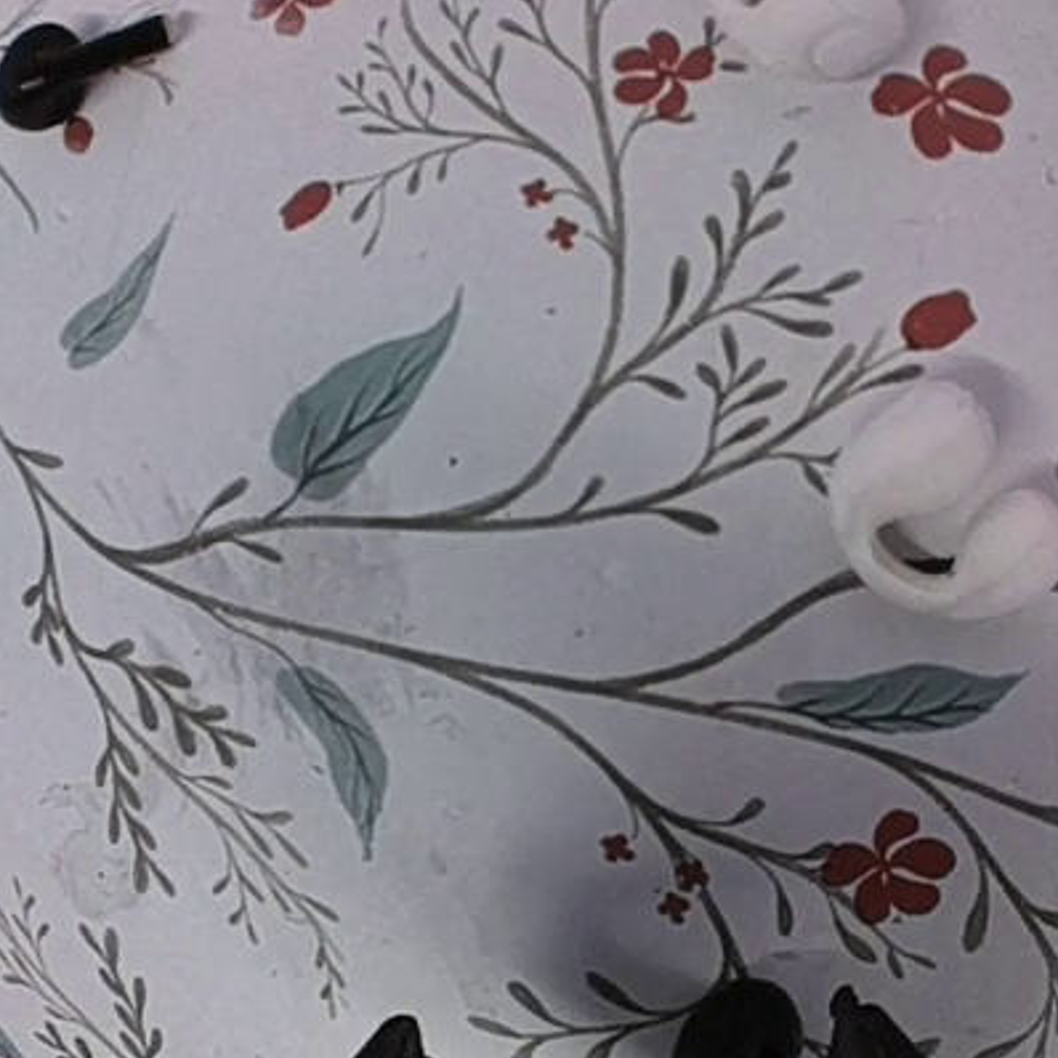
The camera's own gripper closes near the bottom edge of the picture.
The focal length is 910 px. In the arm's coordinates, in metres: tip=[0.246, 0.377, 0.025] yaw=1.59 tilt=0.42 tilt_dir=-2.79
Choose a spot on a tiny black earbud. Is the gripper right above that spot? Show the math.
Tiny black earbud: pixel (46, 70)
Spot straight below the gripper: (649, 987)
Offset right in the picture ≈ -0.086 m
Offset up in the picture ≈ 0.133 m
Picture right, in the arm's axes = (cos(yaw), sin(yaw)) = (cos(1.59), sin(1.59)) = (-0.019, 1.000)
Picture up, in the arm's axes = (-sin(yaw), cos(yaw)) = (-1.000, -0.019)
Move = offset right · picture right + offset up · picture up = -0.086 · (-0.019, 1.000) + 0.133 · (-1.000, -0.019) = (-0.131, -0.089) m
Goal = tip + move = (0.246, 0.377) + (-0.131, -0.089) = (0.115, 0.288) m
Distance to move = √((-0.131)² + (-0.089)²) = 0.158 m
Lined up (within 0.02 m)? 0.158 ≥ 0.02, so no
